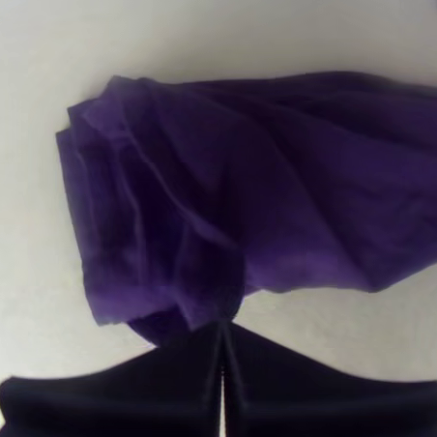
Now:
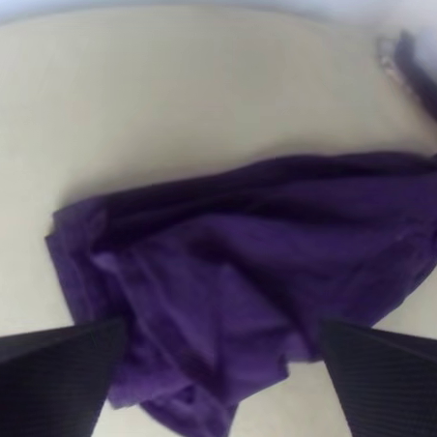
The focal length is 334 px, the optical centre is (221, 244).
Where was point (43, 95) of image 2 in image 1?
[73, 11]
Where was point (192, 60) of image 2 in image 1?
out of view
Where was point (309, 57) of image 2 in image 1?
out of view
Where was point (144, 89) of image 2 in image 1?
[181, 4]
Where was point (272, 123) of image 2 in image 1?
[321, 43]
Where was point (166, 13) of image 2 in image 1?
out of view
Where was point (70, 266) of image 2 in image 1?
[76, 160]
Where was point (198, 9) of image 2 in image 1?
out of view
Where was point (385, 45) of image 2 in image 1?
out of view
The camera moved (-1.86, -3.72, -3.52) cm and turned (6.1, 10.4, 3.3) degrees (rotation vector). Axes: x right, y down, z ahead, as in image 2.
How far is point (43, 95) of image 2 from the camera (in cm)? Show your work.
Match in image 1: (73, 11)
Lens distortion: too large to triangulate
Depth ≈ 23.7 cm
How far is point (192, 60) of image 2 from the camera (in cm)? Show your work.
Match in image 1: out of view, so can't triangulate
Depth ≈ 32.0 cm
